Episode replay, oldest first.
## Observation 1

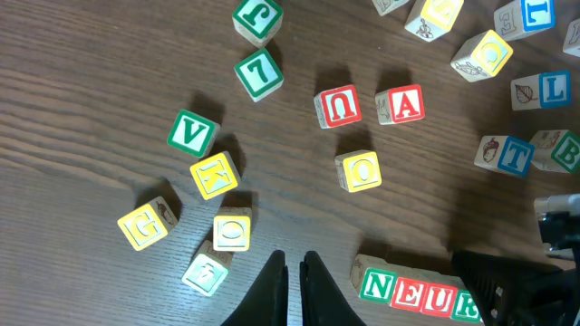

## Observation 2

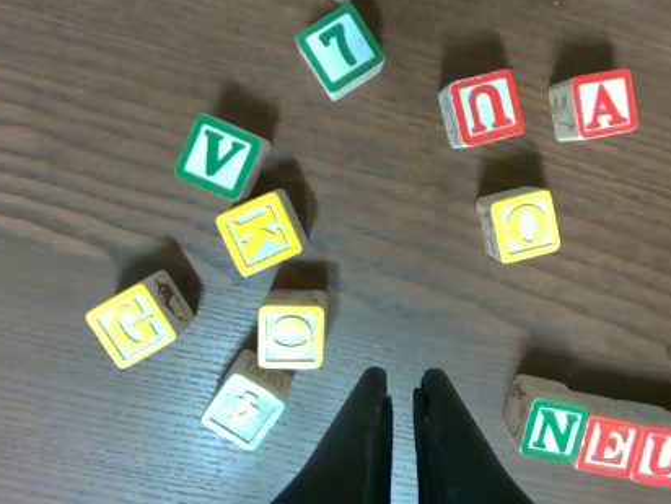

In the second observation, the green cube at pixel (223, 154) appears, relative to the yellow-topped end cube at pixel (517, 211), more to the left.
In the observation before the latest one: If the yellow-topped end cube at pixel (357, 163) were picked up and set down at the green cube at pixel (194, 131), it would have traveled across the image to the left.
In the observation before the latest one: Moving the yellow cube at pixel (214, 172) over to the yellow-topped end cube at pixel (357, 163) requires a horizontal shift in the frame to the right.
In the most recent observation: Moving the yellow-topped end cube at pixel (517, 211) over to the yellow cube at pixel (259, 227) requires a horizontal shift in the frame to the left.
